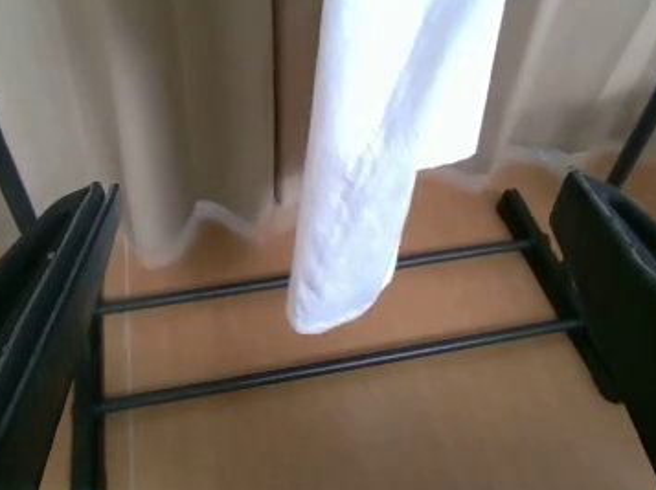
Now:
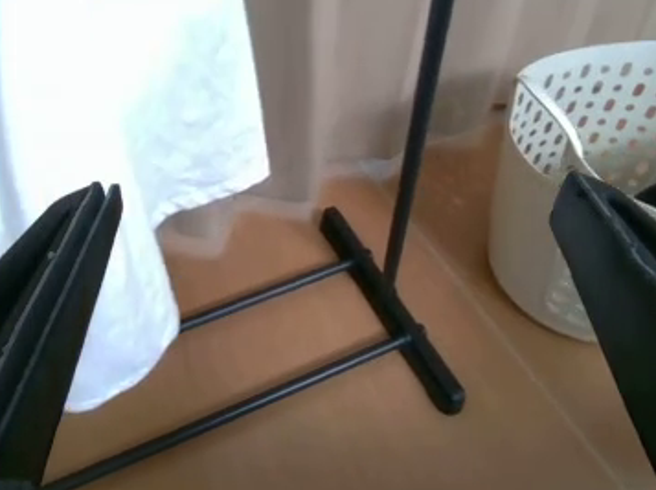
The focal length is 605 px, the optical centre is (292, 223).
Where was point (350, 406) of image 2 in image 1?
[511, 373]
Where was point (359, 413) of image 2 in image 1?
[520, 382]
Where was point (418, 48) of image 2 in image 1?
[638, 43]
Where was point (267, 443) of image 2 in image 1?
[428, 389]
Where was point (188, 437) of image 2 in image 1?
[357, 367]
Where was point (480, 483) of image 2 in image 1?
[637, 472]
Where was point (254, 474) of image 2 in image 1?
[413, 413]
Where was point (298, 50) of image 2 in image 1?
[526, 26]
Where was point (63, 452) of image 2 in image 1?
[243, 356]
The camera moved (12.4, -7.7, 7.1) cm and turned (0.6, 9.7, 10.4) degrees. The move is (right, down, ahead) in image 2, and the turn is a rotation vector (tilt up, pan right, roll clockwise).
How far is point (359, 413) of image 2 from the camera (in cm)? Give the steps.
In image 1: (520, 382)
Lens distortion: small
Without the rotation = (520, 382) rotated by (-0.6, -9.7, -10.4) degrees = (434, 348)
Parallax in x = 434 - 359 = 75 px
Pixels from centre = 434 - 292 = 142 px
Depth = (focal length * move right - pixels from centre * move ahead) / parallax = (605 * 12.4 - 142 * 7.1) / 75 = (7502 - 1008.2) / 75 = 6493.8 / 75 = 86.6 cm
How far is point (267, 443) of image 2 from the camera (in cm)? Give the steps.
In image 1: (428, 389)
Lens distortion: small
Without the rotation = (428, 389) rotated by (-0.6, -9.7, -10.4) degrees = (352, 374)
Parallax in x = 352 - 267 = 85 px
Pixels from centre = 352 - 292 = 60 px
Depth = (focal length * move right - pixels from centre * move ahead) / parallax = (605 * 12.4 - 60 * 7.1) / 85 = (7502 - 426) / 85 = 7076 / 85 = 83.2 cm
